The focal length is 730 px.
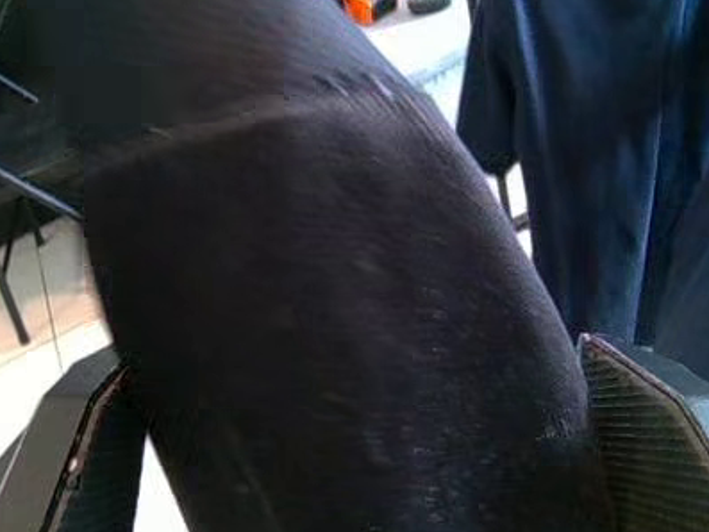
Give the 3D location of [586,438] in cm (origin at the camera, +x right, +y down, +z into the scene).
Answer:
(2.9, 2.2, 9.3)

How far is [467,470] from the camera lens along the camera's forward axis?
84mm

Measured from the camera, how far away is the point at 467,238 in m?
0.086

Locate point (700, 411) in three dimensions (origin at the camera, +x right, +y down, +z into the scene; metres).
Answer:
(0.038, 0.016, 0.081)

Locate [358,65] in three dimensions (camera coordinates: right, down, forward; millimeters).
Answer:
(0, -24, 85)

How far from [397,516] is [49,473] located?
0.038 metres

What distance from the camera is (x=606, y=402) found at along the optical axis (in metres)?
0.097

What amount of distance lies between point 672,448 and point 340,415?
0.121 feet

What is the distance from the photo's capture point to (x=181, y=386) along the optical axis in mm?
84

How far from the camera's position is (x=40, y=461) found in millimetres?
74

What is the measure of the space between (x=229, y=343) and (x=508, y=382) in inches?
1.32

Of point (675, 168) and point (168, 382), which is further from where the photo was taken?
point (675, 168)

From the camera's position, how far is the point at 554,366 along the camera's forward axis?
0.298 ft

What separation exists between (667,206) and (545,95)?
0.581 feet

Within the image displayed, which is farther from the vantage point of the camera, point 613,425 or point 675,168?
point 675,168

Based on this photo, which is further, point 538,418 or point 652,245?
point 652,245

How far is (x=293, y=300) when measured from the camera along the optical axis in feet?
0.271

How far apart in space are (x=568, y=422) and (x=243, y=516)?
0.136ft

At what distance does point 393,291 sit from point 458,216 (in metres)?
0.012

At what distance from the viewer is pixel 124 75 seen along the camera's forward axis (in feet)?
0.274

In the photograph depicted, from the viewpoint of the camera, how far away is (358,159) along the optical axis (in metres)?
0.081
